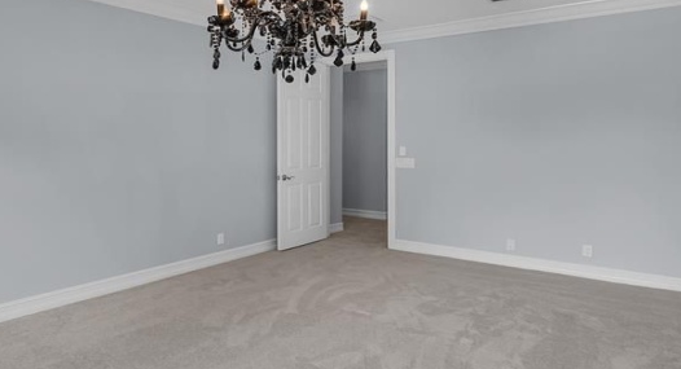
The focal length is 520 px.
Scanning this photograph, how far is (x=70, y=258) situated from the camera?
4094 millimetres

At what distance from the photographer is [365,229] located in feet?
25.2

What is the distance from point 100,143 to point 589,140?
14.7 ft

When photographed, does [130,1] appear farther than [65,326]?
Yes

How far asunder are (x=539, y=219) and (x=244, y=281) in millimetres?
2992

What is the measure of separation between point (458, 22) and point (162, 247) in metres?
3.87

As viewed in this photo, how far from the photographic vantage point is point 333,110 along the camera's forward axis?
752 centimetres

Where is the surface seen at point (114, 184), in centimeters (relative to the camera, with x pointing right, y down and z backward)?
(-198, -1, -436)

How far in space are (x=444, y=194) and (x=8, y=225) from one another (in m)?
4.29

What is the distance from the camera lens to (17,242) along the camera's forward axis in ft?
12.3

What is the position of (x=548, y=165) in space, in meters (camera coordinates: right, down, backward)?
(2.04, -0.22, -5.35)

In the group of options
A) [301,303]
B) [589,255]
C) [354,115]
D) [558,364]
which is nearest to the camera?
[558,364]

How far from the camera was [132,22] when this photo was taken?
14.5 ft

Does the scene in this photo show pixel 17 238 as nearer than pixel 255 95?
Yes

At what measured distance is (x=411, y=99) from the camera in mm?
6117

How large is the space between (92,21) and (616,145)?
4813 mm

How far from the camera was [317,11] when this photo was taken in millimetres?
2517

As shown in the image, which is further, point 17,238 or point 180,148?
point 180,148

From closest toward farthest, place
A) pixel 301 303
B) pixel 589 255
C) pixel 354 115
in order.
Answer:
pixel 301 303, pixel 589 255, pixel 354 115

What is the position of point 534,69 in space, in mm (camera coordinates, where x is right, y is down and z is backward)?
(1931, -1183, -5349)

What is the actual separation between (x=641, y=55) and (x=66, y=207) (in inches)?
203

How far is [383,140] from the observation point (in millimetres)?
8911

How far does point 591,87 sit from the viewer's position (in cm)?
510
